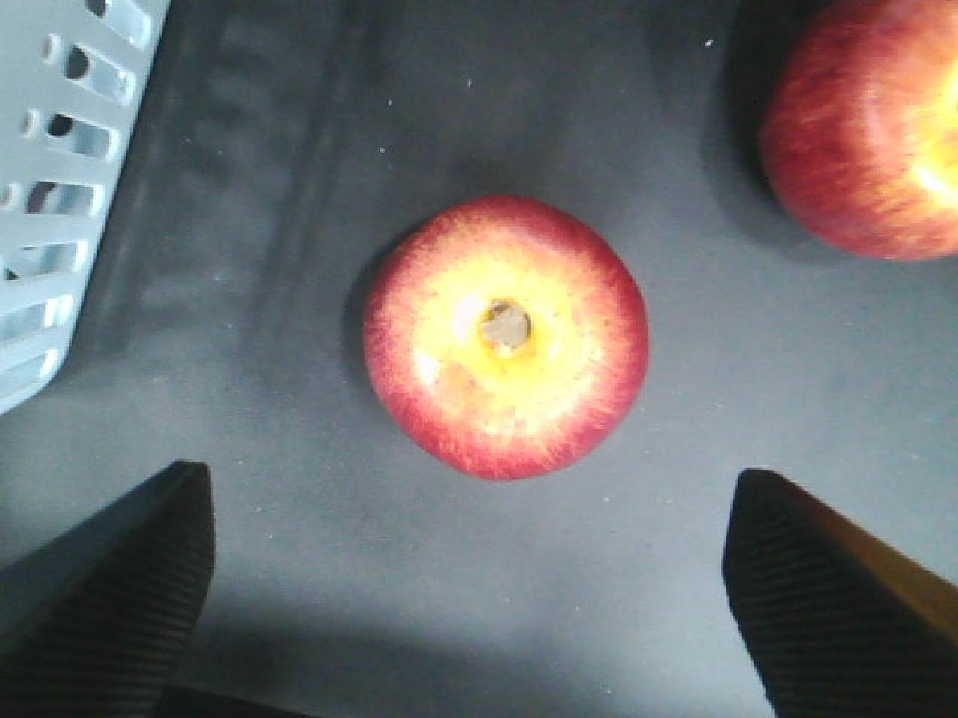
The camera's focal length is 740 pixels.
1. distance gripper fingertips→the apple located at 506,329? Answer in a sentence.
I'd put it at 7.3 centimeters.
